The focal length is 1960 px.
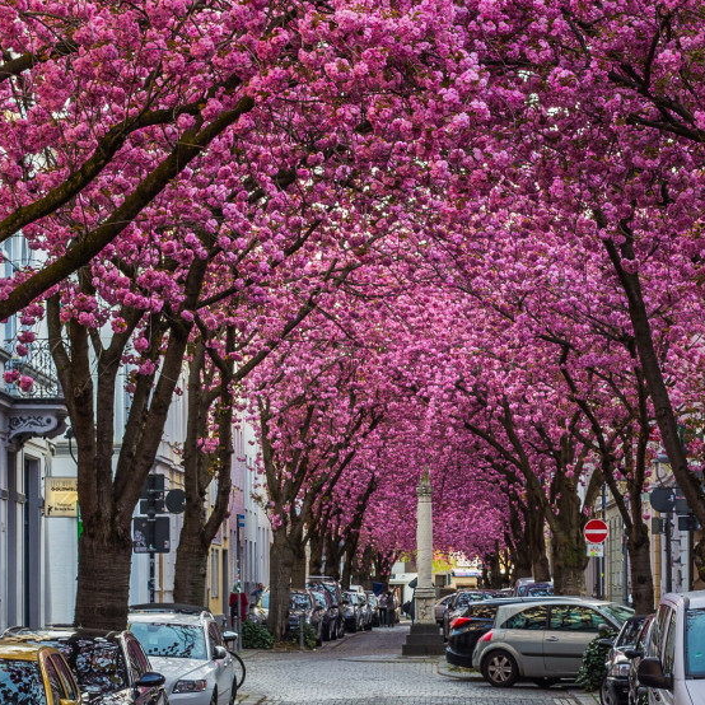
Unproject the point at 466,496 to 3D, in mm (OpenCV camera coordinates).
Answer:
(4043, 5129, 69432)

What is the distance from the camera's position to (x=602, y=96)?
562 inches

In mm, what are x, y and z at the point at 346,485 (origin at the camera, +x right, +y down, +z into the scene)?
(-192, 4481, 66000)

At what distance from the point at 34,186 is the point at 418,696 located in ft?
50.1

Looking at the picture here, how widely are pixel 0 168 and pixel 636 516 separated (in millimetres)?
18474

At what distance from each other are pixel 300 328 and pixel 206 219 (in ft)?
61.5

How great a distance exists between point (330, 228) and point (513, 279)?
4562mm

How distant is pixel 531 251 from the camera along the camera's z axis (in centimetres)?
2935

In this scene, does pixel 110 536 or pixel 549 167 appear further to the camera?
pixel 110 536

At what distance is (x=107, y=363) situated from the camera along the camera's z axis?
22.4 m

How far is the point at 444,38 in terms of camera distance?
12.8 m

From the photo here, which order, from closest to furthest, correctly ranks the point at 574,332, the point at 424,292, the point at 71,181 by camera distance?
1. the point at 71,181
2. the point at 574,332
3. the point at 424,292

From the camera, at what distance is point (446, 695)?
1217 inches

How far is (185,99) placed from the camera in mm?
14599

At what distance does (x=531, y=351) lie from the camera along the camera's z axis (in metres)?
37.0

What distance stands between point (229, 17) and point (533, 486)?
29.5 metres

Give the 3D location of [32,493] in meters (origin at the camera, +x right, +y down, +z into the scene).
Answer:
(-6.24, 2.74, 38.37)

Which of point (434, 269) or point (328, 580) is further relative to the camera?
point (328, 580)

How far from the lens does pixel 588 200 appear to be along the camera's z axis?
59.7 feet

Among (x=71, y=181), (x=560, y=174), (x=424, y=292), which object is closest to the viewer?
(x=71, y=181)

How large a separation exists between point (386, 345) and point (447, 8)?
2931cm

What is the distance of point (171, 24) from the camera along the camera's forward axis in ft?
46.4

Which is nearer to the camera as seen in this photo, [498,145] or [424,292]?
[498,145]
